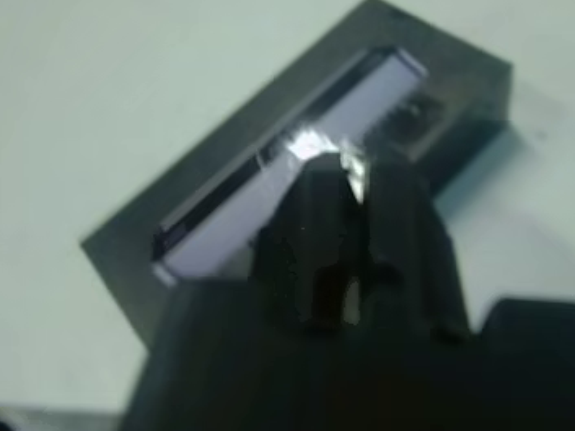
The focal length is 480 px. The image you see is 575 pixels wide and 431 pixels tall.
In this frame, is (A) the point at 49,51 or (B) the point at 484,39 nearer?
(B) the point at 484,39

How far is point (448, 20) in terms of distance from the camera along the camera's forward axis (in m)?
0.152

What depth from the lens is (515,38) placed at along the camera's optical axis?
139mm

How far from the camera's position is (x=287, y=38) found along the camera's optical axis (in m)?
0.175

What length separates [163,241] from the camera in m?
0.125

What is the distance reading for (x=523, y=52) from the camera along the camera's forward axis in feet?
0.447

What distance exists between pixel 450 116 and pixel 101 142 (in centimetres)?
12.9

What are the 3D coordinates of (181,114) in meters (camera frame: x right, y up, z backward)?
(-0.037, 0.036, -0.177)

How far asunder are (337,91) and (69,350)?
0.107 m

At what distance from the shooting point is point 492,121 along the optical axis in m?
0.124

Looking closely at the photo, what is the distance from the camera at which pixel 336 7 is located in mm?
173

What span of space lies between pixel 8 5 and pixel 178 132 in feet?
0.510

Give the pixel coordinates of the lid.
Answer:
(228, 204)

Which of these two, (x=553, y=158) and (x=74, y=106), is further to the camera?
(x=74, y=106)

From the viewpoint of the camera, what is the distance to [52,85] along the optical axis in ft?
0.698

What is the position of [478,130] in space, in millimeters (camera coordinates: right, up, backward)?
(51, 23, -122)

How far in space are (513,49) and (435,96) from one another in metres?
0.043

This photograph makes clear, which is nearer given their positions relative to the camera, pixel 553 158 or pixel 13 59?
pixel 553 158
